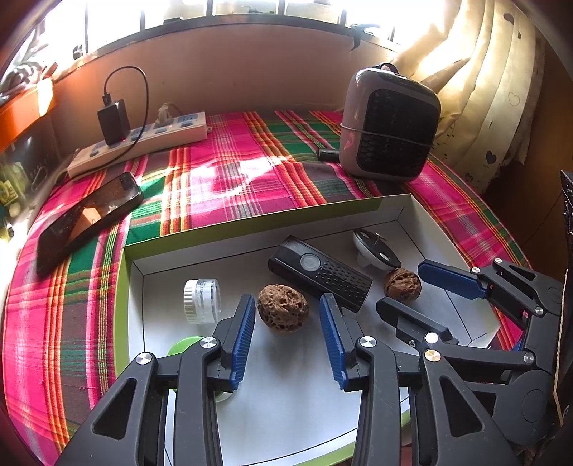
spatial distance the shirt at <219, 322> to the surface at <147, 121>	Not in view
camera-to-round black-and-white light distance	147 mm
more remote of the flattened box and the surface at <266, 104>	Not in view
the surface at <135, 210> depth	187 mm
